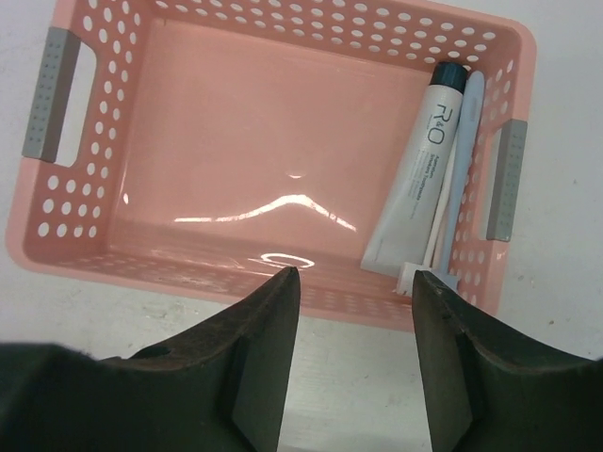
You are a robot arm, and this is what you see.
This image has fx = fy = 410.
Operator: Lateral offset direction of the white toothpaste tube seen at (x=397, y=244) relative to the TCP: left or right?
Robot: right
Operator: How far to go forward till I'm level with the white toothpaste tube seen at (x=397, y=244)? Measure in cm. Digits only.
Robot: 11.4
